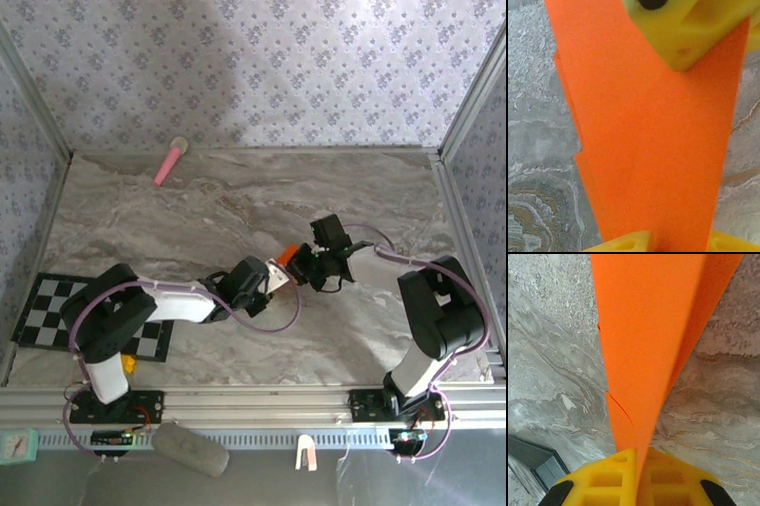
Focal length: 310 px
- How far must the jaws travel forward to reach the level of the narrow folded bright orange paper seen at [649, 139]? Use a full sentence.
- Along the tool axis, the narrow folded bright orange paper seen at [649, 139] sits beyond the tool tip by 1.3 cm.
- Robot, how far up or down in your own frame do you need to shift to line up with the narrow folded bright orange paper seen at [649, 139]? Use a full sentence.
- In the eye-in-hand camera, the up/down gap between the gripper's aim and the narrow folded bright orange paper seen at [649, 139] is 3.0 cm up.
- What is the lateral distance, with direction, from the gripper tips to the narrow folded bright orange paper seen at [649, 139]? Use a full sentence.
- The left/right gap between the gripper fingers and the narrow folded bright orange paper seen at [649, 139] measures 0.7 cm to the left.
